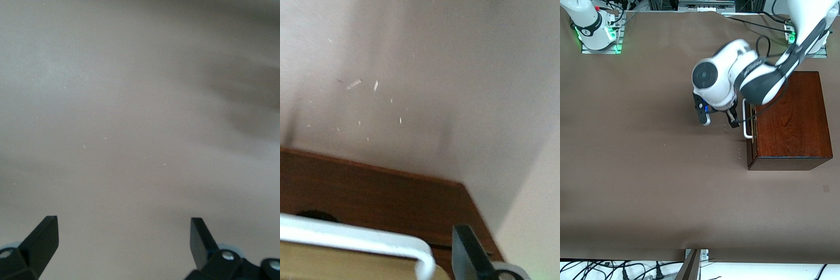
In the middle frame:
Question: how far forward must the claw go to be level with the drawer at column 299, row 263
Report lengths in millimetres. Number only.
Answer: 44

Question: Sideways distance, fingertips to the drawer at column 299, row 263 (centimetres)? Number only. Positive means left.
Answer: 4.1

